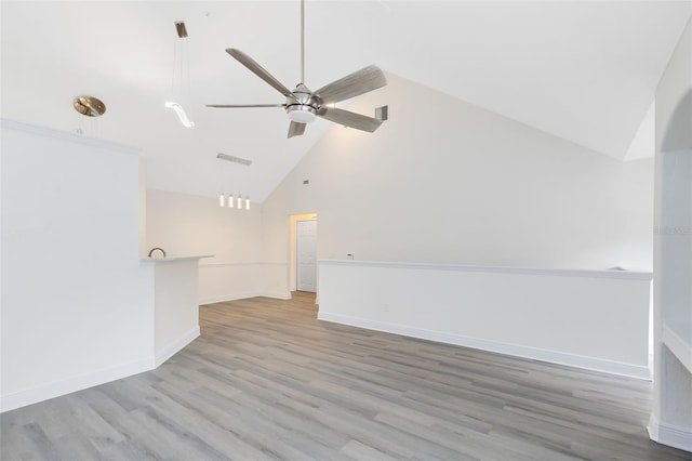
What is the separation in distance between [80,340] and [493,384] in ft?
13.1

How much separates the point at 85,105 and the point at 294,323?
428cm

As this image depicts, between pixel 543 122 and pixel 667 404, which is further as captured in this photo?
pixel 543 122

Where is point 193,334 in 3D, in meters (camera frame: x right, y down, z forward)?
(-2.20, 1.50, 4.32)

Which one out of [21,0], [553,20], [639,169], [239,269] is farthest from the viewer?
[239,269]

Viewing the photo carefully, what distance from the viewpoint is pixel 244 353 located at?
379 centimetres

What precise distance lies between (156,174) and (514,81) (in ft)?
19.7

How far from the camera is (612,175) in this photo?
3973 mm

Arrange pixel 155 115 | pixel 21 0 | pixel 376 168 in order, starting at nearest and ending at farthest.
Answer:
pixel 21 0 → pixel 155 115 → pixel 376 168

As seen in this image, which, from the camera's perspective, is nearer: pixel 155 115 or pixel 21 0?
pixel 21 0

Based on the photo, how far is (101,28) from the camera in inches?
123

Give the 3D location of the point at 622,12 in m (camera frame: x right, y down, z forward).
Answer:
(1.55, -1.22, 1.69)

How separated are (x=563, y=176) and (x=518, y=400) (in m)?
3.19

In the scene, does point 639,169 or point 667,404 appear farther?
point 639,169

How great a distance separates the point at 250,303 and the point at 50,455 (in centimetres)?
512

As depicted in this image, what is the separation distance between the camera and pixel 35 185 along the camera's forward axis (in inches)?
105

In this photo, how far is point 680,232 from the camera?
6.87 feet

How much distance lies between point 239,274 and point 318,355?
458cm

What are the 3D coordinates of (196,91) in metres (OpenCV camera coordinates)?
(-2.20, -2.04, 4.43)

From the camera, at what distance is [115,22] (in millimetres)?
3113

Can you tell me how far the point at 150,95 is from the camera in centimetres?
416

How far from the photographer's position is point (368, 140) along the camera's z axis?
20.2ft

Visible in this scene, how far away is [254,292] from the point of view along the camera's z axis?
26.2 ft
